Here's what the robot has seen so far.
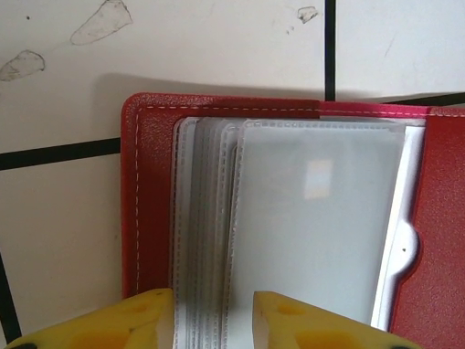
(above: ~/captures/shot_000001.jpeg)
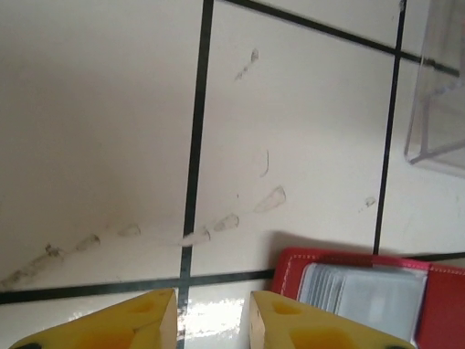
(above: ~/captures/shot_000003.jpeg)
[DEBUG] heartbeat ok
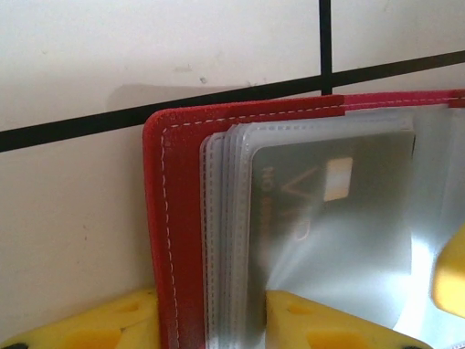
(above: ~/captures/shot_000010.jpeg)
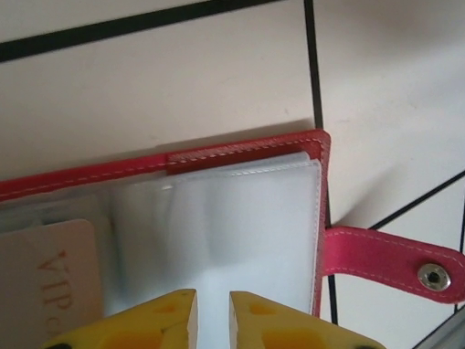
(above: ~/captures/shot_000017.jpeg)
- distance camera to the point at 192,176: 0.099 metres
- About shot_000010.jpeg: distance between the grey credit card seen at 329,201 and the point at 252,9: 0.051 metres
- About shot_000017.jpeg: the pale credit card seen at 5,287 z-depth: 0.077 metres
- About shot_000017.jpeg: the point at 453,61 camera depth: 0.161 metres
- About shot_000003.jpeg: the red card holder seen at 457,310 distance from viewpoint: 0.204 metres
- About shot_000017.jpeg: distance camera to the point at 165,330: 0.069 metres
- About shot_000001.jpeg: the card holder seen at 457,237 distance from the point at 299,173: 0.089 metres
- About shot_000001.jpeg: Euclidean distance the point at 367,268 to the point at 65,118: 0.094 metres
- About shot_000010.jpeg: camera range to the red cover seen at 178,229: 0.080 metres
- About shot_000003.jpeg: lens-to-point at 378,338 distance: 0.067 metres
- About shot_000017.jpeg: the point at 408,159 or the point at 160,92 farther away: the point at 408,159
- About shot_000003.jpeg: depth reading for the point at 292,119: 0.144 metres
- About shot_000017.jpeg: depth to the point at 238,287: 0.116 metres
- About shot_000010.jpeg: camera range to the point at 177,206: 0.079 metres
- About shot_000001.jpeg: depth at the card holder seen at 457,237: 0.140 metres
